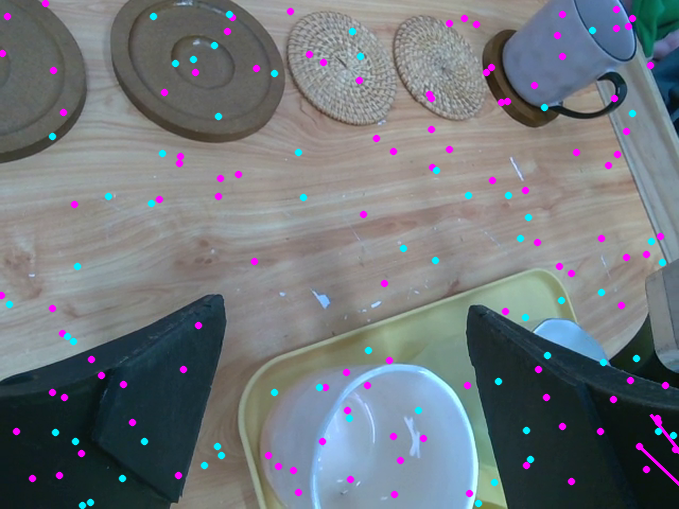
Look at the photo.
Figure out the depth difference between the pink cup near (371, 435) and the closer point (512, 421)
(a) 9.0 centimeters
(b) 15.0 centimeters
b

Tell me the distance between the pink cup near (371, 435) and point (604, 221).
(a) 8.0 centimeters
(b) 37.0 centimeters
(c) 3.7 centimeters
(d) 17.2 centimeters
b

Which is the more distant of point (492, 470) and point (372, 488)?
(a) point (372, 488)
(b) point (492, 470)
b

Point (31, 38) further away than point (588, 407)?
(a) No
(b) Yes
b

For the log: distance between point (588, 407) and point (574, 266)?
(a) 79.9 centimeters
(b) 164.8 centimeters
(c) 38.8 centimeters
c

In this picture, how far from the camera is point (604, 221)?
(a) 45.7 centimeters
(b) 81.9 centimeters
a

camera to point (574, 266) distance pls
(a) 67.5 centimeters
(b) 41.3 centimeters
b

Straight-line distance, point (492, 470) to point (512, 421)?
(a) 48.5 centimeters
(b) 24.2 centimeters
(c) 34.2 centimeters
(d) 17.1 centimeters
b

